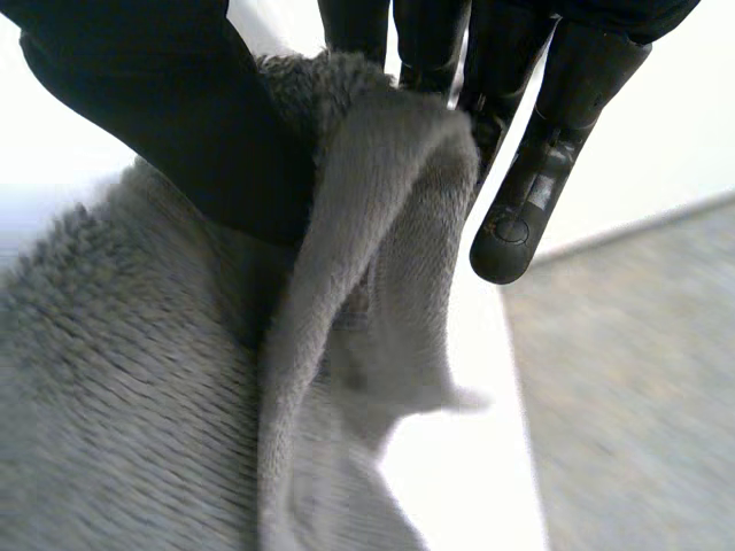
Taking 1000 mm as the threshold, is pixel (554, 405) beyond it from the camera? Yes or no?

no

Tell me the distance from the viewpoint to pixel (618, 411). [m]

The depth is 0.636 m.

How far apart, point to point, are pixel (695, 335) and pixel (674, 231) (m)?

About 0.204 m, straight-line.

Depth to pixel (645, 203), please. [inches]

29.4 in, roughly.

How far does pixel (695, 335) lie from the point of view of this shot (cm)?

That's 64.2 cm.

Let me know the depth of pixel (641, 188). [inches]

About 28.6 in from the camera.

